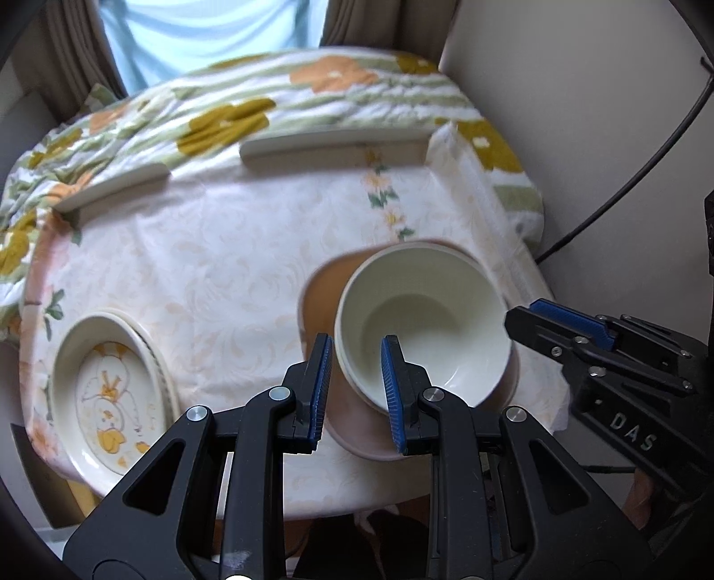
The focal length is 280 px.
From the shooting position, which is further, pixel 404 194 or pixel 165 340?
pixel 404 194

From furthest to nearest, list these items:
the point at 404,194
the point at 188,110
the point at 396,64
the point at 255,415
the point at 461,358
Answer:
the point at 396,64
the point at 188,110
the point at 404,194
the point at 461,358
the point at 255,415

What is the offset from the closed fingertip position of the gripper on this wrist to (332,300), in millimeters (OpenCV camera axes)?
(-17, -17, 51)

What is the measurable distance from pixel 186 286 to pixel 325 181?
0.192 meters

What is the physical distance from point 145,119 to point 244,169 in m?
0.758

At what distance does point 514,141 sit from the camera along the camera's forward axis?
761 mm

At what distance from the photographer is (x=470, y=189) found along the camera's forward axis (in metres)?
0.279

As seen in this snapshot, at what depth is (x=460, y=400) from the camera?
7.2 cm

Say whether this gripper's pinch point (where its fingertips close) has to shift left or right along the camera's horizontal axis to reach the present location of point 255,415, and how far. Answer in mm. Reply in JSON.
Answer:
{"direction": "left", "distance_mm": 28}

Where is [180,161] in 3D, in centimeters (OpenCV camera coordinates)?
(-44.6, -28.3, 54.4)

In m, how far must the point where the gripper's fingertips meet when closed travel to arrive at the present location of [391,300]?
0.036

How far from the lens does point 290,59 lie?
763mm

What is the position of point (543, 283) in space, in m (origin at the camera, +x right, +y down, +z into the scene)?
(0.175, 0.009, 0.218)

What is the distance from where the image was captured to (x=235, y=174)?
0.295 metres

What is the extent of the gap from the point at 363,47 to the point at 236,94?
0.629 metres

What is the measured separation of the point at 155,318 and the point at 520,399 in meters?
0.365

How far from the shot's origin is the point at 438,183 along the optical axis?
319 mm

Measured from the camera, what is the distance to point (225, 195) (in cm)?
28.5

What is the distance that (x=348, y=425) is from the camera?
14.3 cm

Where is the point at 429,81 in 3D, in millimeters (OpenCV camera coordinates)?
(261, -708, 808)

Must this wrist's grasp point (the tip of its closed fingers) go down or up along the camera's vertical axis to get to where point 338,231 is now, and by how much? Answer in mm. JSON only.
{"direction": "up", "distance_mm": 78}

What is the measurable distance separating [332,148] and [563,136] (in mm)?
705

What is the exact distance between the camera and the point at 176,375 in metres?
0.194

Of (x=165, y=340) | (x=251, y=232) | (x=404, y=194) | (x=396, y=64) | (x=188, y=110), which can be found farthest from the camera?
(x=396, y=64)

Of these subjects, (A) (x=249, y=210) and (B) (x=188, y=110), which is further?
(B) (x=188, y=110)

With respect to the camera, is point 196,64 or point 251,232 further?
point 196,64

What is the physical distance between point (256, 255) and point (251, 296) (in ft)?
0.140
